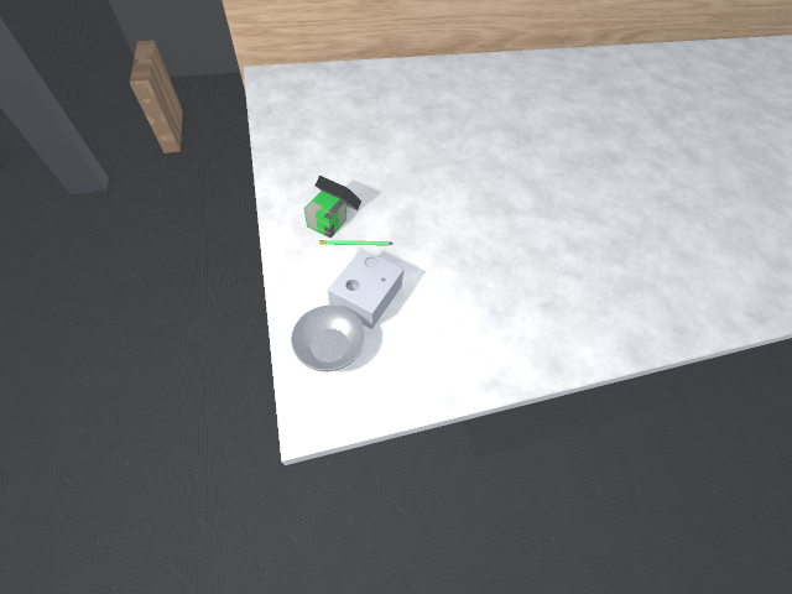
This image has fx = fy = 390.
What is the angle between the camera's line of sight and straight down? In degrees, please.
34

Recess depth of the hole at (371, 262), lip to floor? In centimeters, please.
0.3

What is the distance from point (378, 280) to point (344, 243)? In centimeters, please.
13.4

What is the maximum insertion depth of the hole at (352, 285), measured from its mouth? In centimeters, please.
1.2

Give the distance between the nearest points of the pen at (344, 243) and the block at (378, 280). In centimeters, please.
4.8

